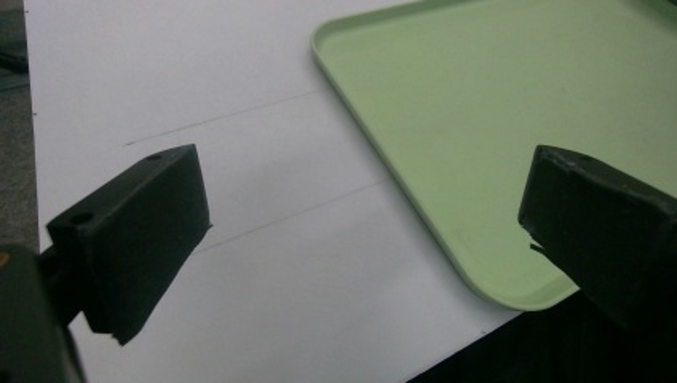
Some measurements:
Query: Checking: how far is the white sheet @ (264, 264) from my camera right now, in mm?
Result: ~193 millimeters
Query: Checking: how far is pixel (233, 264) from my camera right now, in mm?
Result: ~192 millimeters
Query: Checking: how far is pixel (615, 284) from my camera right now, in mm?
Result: ~69 millimeters
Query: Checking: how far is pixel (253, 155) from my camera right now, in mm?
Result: ~230 millimeters
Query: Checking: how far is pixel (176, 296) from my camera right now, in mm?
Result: ~181 millimeters
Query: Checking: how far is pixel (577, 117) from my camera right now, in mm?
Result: ~273 millimeters
